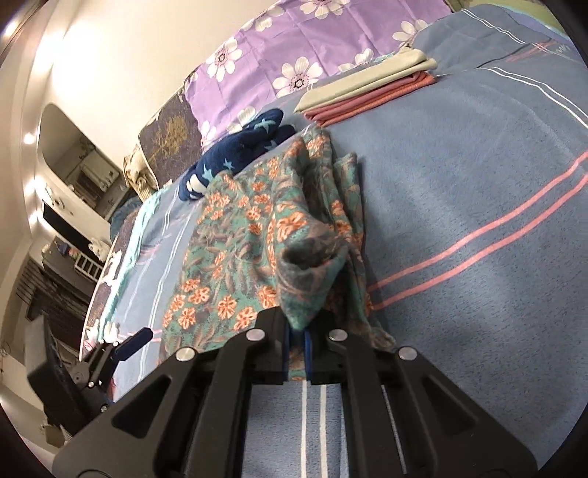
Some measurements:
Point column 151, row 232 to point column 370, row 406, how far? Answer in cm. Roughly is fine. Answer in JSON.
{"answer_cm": 85}

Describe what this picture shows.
A black gripper is pinching a green cloth with orange flowers on a bed with a blue striped cover, with other folded fabrics and a purple floral fabric further back.

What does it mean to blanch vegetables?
It means boiling them briefly and then cooling them quickly in ice water.

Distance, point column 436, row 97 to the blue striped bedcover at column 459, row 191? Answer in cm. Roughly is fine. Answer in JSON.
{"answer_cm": 16}

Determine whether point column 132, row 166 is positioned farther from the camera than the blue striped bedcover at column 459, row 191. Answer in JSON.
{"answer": true}

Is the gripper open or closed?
It is closed on a piece of fabric.

